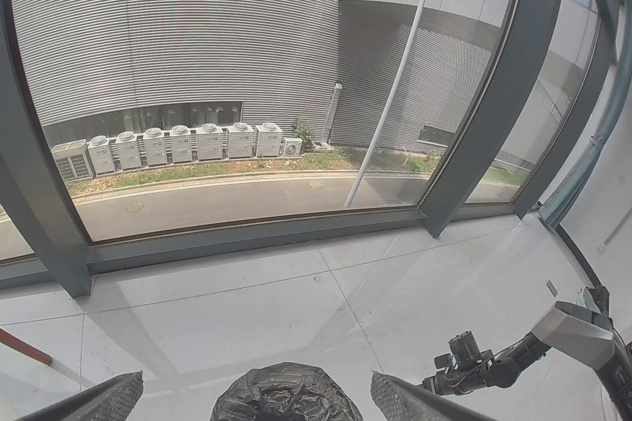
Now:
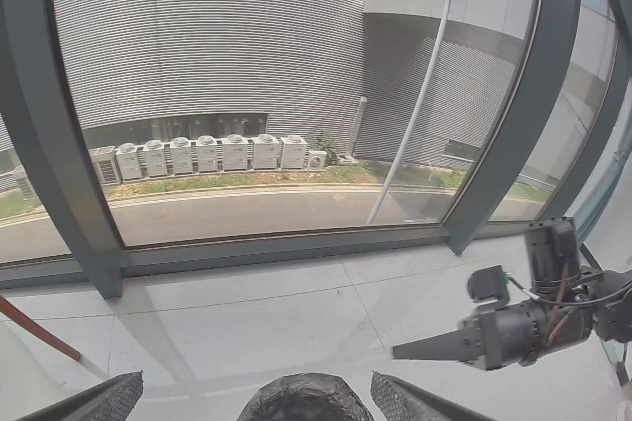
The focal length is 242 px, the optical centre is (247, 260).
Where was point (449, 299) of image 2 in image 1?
[427, 281]
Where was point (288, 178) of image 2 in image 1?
[264, 166]
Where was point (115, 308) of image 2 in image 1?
[85, 306]
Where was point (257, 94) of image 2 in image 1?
[228, 79]
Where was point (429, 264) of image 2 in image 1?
[406, 250]
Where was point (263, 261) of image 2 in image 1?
[238, 251]
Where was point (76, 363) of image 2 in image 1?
[47, 368]
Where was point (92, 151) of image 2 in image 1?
[62, 146]
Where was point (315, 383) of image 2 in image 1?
[293, 373]
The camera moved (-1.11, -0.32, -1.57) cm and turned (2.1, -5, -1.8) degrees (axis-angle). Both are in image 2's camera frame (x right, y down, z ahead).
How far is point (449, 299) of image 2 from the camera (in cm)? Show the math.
Same point in image 1: (427, 281)
Lens distortion: too large to triangulate
Depth ~ 77.8 cm
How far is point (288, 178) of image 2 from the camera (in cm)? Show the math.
Same point in image 1: (264, 166)
Lens distortion: small
With the camera's turn undone = (264, 166) rotated by (-2.1, 5, 1.8) degrees = (288, 176)
Parallax in y = 176 - 178 = -2 px, too small to triangulate
Depth ~ 71.0 cm
